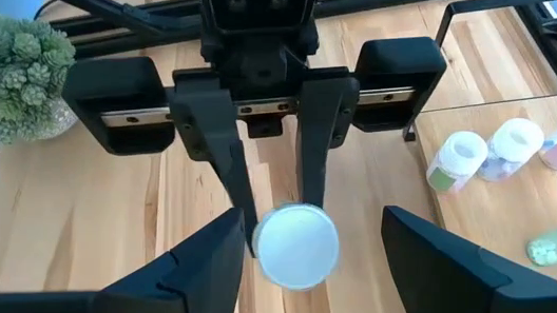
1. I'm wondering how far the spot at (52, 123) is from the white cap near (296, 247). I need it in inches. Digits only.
16.0
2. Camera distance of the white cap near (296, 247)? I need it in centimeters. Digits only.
12.0
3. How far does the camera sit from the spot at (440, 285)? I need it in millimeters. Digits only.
72
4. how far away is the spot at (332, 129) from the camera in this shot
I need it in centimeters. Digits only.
17.3
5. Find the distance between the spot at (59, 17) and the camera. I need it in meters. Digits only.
0.566
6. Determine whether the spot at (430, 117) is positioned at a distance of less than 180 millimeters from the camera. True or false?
false
